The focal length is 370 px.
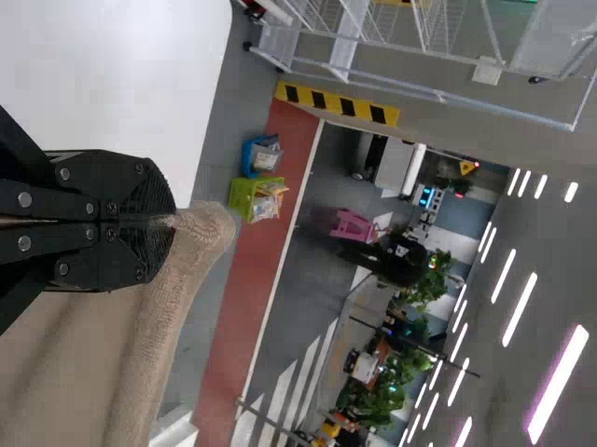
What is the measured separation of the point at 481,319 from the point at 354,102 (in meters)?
8.092

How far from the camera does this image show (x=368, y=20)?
205.0 centimetres

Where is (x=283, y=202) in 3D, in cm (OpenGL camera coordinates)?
(-12.0, 14.2, -299.6)

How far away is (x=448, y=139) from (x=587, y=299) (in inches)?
112.73

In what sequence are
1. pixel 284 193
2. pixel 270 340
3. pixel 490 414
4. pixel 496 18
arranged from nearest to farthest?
pixel 496 18
pixel 284 193
pixel 270 340
pixel 490 414

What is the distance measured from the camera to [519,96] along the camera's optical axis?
176.6 cm

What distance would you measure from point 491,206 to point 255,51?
13211 mm

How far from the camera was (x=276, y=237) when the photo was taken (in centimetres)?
311.2

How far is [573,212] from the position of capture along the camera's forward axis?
194.45 inches

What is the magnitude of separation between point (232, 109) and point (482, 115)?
1.304 metres

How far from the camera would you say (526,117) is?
1.565 metres

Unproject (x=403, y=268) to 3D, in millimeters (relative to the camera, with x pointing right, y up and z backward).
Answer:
(1336, -619, -4637)

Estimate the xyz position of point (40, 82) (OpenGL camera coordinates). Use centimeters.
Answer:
(-28.3, 15.2, -39.9)

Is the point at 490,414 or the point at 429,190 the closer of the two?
the point at 490,414

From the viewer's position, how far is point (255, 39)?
6.384ft

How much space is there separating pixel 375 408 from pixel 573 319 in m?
7.538

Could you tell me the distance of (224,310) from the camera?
270.3cm

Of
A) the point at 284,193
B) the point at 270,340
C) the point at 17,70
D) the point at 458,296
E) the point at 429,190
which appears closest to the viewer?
the point at 17,70

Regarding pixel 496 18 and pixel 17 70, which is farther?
pixel 496 18

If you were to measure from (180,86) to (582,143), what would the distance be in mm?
1869

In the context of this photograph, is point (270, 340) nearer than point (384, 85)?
No

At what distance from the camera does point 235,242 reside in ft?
8.287

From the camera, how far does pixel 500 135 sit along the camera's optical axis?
5.951 feet
